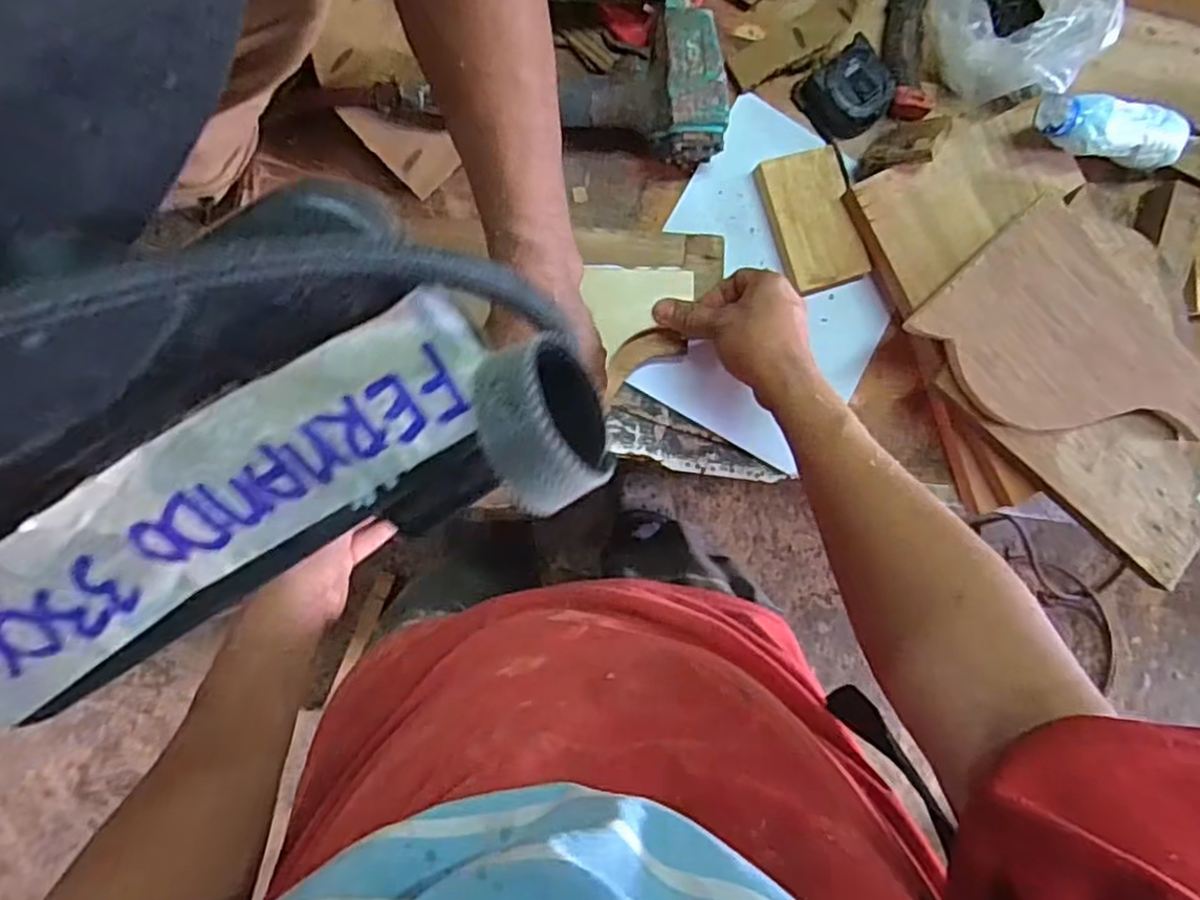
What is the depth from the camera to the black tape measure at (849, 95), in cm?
65.4
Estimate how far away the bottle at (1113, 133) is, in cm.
64.1
